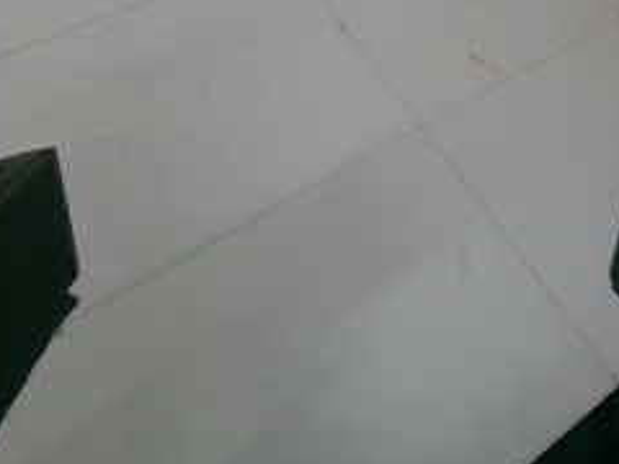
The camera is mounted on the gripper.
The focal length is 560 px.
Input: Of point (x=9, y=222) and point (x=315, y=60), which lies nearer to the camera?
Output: point (x=9, y=222)
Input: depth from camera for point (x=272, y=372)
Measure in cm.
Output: 16.3 centimetres
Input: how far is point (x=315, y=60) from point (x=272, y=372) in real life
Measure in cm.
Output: 11.3 centimetres
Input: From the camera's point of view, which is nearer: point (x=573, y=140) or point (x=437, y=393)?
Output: point (x=437, y=393)
